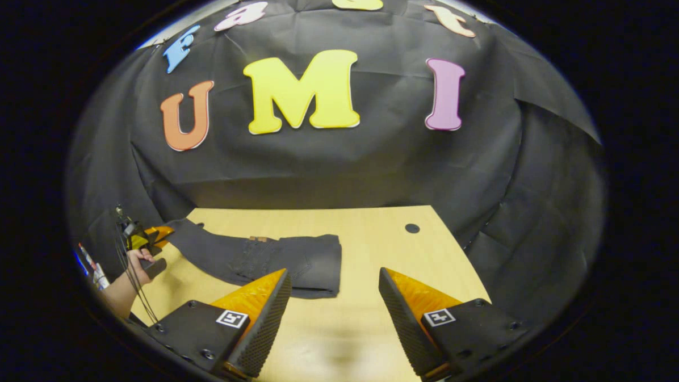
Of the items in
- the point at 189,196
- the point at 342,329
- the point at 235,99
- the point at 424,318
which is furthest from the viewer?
the point at 189,196

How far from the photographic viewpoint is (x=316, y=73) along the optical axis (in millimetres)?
445

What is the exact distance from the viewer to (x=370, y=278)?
0.42 meters

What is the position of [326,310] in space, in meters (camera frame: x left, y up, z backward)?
(0.027, -0.309, -0.336)

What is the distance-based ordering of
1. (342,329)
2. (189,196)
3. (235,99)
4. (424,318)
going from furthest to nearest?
(189,196) > (235,99) > (342,329) > (424,318)

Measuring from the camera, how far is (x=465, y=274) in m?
0.40

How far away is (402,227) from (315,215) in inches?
12.69

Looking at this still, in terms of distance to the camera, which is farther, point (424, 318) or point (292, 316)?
point (292, 316)

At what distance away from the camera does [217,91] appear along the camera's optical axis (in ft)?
1.52

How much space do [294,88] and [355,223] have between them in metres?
0.55

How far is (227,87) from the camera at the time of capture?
460 mm

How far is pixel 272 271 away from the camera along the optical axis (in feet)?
1.32

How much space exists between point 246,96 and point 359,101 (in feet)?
1.21

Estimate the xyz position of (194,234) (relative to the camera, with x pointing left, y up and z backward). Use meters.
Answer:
(0.557, -0.181, -0.527)

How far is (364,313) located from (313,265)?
18.9cm

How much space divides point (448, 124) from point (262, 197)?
75.3cm

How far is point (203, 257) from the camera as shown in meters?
0.44

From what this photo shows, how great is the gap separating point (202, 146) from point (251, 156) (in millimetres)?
240

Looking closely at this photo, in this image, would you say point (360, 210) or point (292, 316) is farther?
point (360, 210)

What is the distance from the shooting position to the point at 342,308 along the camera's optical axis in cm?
34.3

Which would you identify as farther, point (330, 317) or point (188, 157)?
point (188, 157)

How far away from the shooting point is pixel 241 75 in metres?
0.43

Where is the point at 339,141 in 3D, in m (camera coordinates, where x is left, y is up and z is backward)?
(0.000, 0.178, -0.564)
